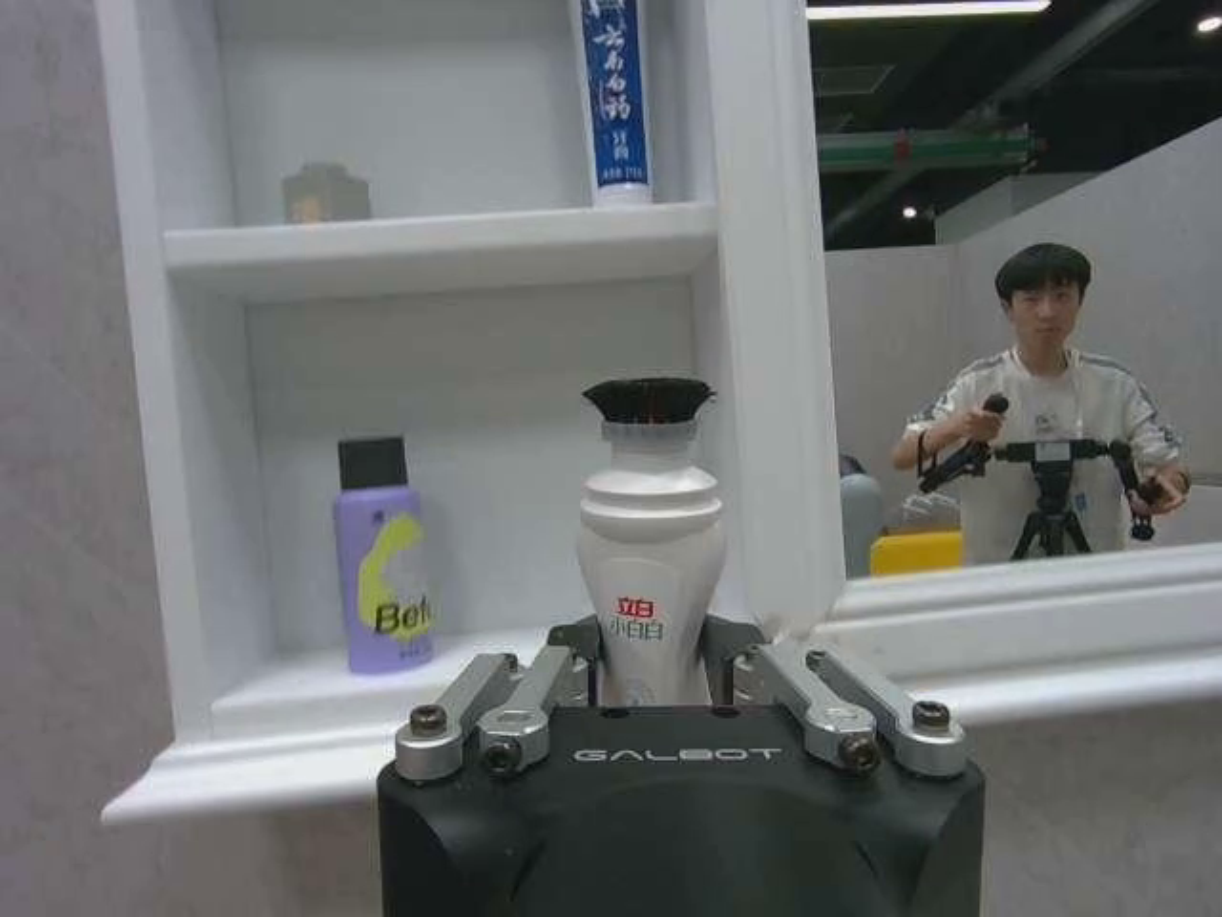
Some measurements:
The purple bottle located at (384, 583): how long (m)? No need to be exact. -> approximately 0.12 m
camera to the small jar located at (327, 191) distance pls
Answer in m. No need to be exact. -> approximately 0.38 m
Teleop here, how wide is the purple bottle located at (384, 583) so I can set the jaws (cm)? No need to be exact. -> approximately 4 cm
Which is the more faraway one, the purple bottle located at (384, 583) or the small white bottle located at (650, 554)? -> the purple bottle
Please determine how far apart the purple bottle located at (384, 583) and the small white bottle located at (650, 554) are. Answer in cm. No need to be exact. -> approximately 22 cm
